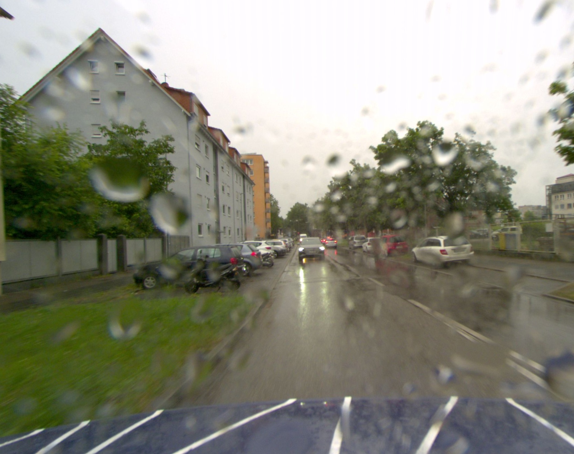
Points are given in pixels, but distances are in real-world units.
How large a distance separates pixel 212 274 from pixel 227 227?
106ft

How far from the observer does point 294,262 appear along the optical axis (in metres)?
22.1

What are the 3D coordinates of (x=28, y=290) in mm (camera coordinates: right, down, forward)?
(-8773, 2274, 13072)

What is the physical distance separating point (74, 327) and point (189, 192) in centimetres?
2360

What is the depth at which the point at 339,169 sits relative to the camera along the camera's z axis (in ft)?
107

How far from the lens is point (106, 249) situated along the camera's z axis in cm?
1735

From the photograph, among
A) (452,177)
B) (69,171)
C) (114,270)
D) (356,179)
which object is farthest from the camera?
(356,179)

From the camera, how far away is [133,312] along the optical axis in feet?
24.9

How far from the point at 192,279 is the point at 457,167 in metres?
23.8

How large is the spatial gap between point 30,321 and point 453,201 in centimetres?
2802

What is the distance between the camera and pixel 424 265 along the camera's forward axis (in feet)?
51.1

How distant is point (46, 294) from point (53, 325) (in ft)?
22.8

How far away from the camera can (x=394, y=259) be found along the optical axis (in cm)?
1949

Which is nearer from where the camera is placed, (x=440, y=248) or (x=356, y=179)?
(x=440, y=248)

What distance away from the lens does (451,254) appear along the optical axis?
42.7 feet

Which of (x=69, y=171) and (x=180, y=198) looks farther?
(x=180, y=198)

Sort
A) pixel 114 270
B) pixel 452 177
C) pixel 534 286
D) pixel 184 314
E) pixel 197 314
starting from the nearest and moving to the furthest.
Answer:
pixel 184 314 < pixel 197 314 < pixel 534 286 < pixel 114 270 < pixel 452 177

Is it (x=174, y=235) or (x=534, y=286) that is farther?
(x=174, y=235)

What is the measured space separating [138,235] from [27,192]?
24.8 feet

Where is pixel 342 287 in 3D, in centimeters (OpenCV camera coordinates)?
(192, 200, 1012)

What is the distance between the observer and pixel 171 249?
25.0m

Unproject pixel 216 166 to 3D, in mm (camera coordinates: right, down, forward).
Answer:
(-7512, -6906, 39365)

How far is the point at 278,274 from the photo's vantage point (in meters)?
14.9
